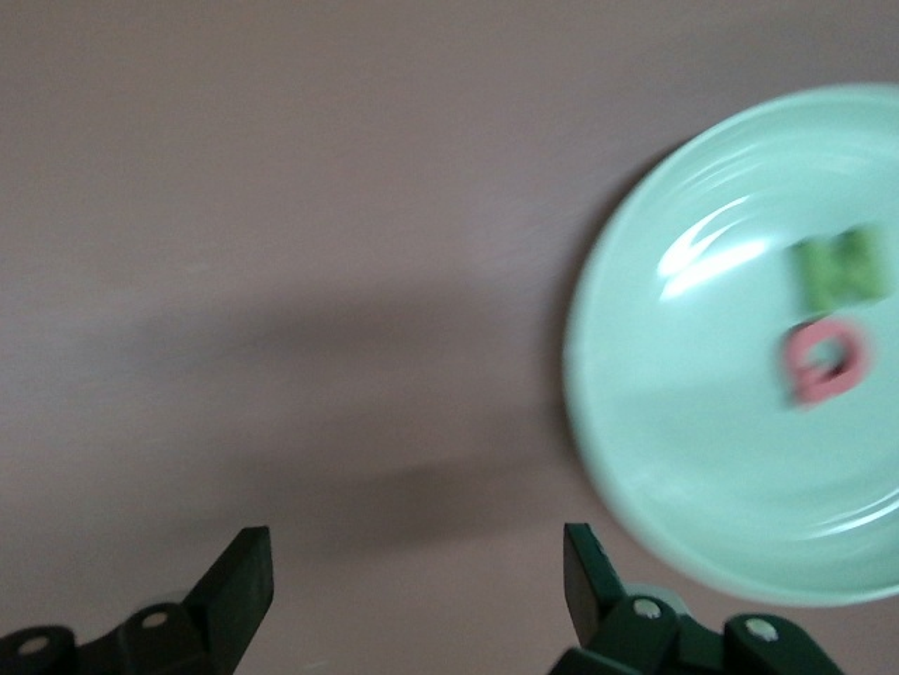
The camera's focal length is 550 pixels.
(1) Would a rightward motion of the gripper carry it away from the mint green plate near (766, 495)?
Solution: Nope
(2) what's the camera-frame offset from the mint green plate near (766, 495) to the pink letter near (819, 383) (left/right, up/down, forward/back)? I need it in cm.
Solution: Right: 2 centimeters / up: 5 centimeters / back: 0 centimeters
